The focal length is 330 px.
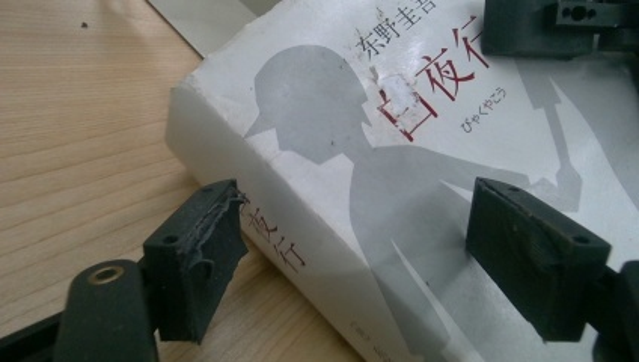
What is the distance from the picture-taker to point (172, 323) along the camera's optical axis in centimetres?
6.5

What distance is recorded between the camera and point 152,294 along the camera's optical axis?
63mm

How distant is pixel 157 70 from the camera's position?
0.608ft

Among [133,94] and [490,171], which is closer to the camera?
[490,171]

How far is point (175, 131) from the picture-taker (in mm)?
112

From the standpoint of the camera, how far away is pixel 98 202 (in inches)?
4.83

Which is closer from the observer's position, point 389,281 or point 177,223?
point 177,223

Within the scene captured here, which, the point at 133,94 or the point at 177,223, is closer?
the point at 177,223

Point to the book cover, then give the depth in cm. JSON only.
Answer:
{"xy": [392, 144], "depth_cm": 10.3}

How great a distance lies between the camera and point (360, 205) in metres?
0.096

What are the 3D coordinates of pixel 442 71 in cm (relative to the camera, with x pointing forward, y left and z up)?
(11.9, -4.5, 4.0)

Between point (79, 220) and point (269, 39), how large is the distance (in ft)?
0.303

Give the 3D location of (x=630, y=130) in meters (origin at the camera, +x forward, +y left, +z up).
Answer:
(0.130, -0.125, 0.020)

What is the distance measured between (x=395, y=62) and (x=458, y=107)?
3.4 centimetres

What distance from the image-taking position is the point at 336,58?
10.8 cm

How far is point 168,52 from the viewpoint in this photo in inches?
7.88

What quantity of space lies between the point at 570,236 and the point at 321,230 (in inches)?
2.24

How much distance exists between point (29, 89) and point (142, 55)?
62 millimetres
